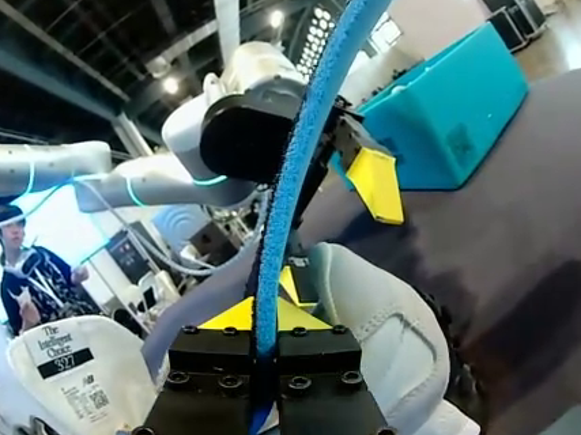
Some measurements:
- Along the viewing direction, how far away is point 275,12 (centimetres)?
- 583.4 cm from the camera.
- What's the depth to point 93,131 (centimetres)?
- Around 516.4 cm.
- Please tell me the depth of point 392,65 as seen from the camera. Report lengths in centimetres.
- Approximately 581.2 cm.
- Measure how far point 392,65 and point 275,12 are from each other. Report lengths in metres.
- Looks like 3.193 m.
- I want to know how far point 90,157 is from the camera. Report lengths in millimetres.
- About 509 mm.
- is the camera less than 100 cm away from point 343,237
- yes
